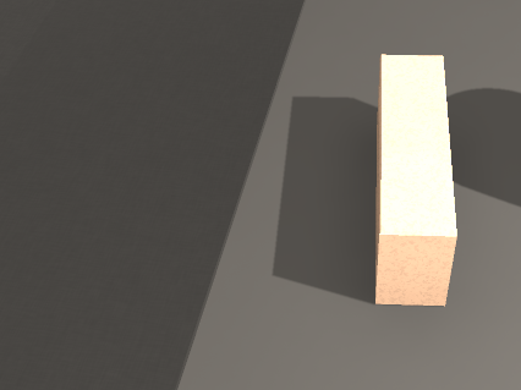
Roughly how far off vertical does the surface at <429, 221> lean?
90 degrees
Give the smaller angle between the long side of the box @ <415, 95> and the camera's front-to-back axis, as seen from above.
10 degrees
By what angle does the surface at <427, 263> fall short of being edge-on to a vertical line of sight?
0 degrees
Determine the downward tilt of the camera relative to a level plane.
47 degrees
